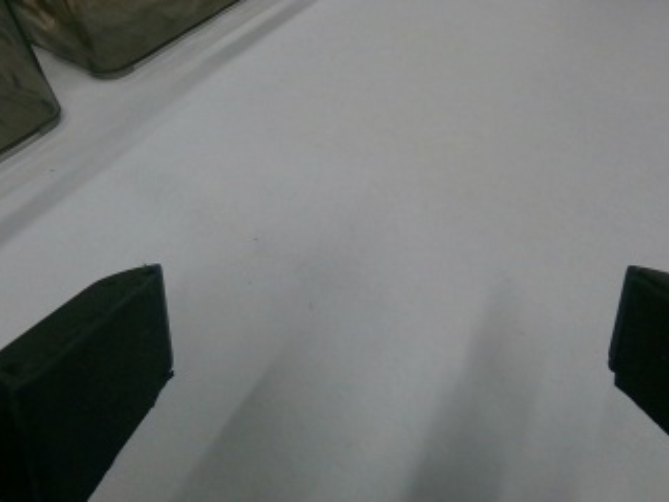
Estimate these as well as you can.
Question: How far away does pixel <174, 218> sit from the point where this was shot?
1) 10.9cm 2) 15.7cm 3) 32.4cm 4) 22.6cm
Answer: 2) 15.7cm

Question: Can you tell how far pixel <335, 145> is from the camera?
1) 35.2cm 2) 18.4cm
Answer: 2) 18.4cm

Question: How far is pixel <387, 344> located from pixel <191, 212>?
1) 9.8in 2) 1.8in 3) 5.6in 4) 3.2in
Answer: 4) 3.2in

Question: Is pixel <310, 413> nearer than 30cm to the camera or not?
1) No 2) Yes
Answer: 2) Yes

